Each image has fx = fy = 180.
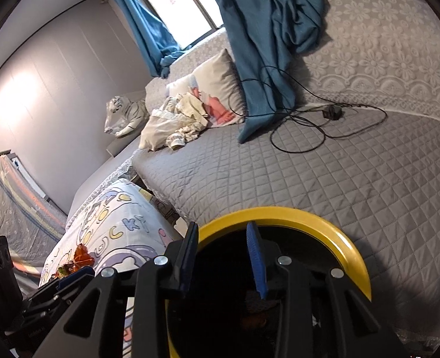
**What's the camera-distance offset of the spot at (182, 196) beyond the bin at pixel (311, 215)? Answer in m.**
It's 0.403 m farther away.

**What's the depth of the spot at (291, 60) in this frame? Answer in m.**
I'd estimate 0.535 m.

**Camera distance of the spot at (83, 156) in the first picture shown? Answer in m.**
Roughly 1.875 m from the viewpoint.

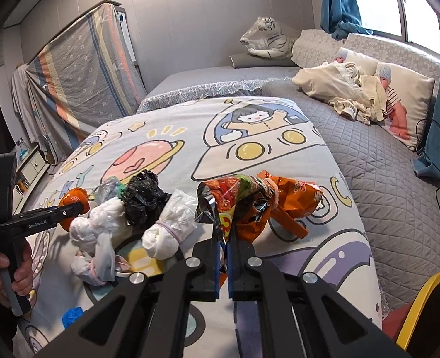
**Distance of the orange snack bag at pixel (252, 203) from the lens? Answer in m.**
Maybe 0.124 m.

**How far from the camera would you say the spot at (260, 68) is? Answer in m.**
Its depth is about 1.540 m.

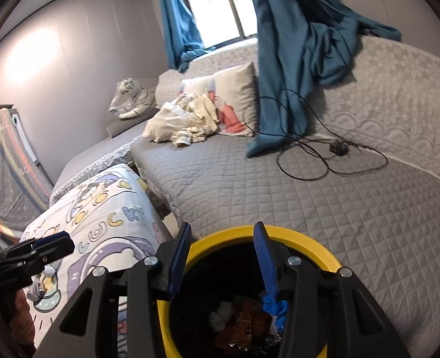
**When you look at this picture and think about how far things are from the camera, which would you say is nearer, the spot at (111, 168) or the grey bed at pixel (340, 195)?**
Pretty sure it's the grey bed at pixel (340, 195).

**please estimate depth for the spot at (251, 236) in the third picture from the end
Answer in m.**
0.103 m.

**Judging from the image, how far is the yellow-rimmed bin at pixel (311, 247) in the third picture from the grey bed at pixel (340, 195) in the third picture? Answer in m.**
It comes to 0.262 m.

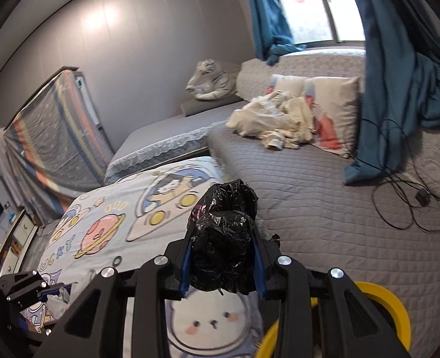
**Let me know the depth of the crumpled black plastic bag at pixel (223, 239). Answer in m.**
Somewhere near 0.096 m.

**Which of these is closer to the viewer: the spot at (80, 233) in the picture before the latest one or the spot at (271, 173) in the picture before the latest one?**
Closer: the spot at (80, 233) in the picture before the latest one

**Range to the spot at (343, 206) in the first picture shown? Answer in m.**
Close to 0.279 m.

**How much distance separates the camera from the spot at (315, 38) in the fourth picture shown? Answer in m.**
The depth is 1.105 m.

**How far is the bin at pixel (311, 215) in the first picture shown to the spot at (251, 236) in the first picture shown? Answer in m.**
Roughly 0.147 m in a straight line.

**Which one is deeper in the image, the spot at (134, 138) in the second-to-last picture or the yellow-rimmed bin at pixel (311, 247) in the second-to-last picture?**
the spot at (134, 138) in the second-to-last picture

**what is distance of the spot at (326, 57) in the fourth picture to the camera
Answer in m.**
Depth: 0.765 m.

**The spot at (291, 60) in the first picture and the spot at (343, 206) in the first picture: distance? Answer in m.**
It's about 0.564 m.

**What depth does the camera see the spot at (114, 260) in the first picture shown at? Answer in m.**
Somewhere near 0.287 m.

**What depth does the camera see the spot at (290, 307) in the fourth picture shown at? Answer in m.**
Somewhere near 0.047 m.

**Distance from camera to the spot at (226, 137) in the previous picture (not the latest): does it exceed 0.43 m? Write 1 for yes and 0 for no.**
1

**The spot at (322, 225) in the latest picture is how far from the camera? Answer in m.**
I'd say 0.419 m.

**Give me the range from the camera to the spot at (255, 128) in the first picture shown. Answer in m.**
The depth is 0.626 m.

